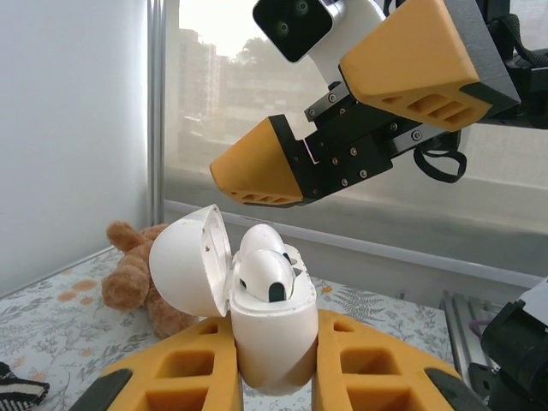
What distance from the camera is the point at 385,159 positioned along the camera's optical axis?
0.195m

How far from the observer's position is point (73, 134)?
684mm

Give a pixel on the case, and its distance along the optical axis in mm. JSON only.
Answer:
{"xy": [276, 347], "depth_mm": 71}

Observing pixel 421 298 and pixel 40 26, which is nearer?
pixel 40 26

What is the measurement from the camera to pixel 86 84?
0.690m

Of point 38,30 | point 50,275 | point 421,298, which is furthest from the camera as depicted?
point 421,298

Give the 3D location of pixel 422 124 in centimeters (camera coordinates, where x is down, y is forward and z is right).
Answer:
(-4.4, 18.2, 8.3)

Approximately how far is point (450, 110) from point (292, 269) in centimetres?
8.6

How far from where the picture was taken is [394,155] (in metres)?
0.199

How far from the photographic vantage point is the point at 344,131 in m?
0.208

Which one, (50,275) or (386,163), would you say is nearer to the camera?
(386,163)

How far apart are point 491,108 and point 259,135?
125mm

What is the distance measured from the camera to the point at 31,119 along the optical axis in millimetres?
601

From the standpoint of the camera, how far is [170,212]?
955 millimetres

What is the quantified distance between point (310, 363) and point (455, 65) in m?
0.095

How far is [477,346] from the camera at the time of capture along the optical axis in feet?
1.806

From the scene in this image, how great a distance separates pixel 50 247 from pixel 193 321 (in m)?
0.396

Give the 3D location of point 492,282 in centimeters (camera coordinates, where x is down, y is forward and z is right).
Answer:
(16.6, 71.8, 47.8)
